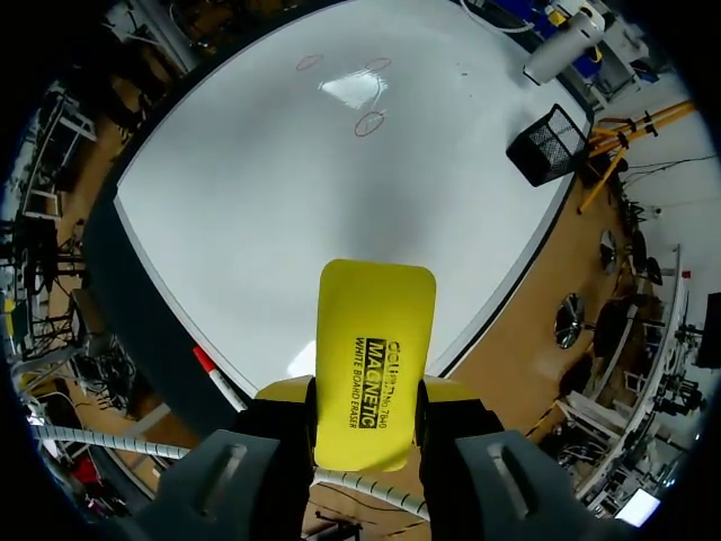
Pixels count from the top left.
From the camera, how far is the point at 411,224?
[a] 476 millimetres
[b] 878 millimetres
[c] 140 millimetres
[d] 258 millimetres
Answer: [d]
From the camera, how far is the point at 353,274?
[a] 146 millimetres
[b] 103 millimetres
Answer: [b]
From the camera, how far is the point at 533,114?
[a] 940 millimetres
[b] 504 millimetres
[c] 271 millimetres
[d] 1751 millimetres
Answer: [c]
